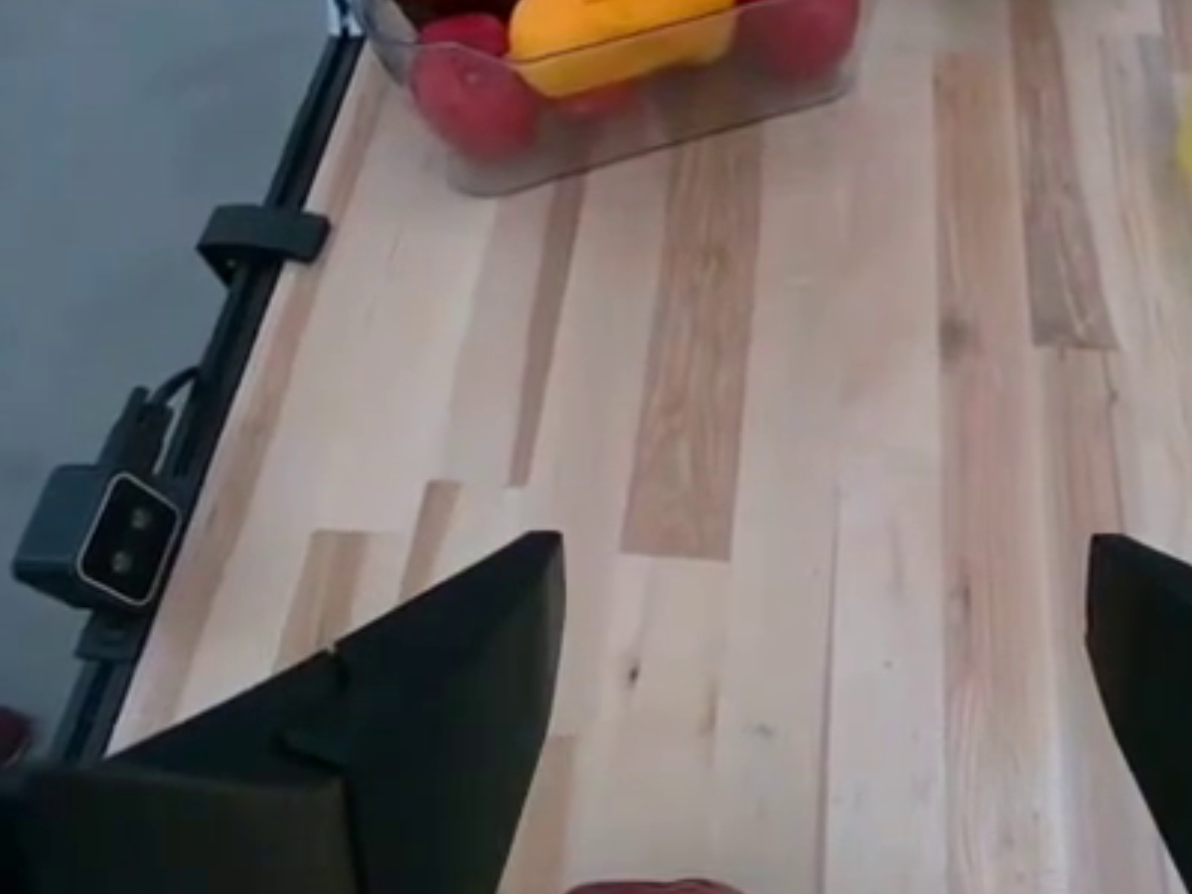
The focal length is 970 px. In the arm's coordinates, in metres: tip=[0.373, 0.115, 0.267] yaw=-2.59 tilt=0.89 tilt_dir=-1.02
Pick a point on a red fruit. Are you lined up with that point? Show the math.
Red fruit: at (803, 28)
Going straight down, the gripper lands at: (770, 846)
Error right in the image ≈ 0.022 m
Error up in the image ≈ 0.354 m
Image right, in the arm's axes = (cos(yaw), sin(yaw)) = (cos(-2.59), sin(-2.59)) = (-0.852, -0.524)
Image up, in the arm's axes = (-sin(yaw), cos(yaw)) = (0.524, -0.852)
Move = error right · image right + error up · image up = 0.022 · (-0.852, -0.524) + 0.354 · (0.524, -0.852) = (0.167, -0.313) m
Target = tip + move = (0.373, 0.115) + (0.167, -0.313) = (0.540, -0.198) m
Length of the move = √(0.167² + (-0.313)²) = 0.355 m
Lined up (within 0.02 m)? 0.355 ≥ 0.02, so no
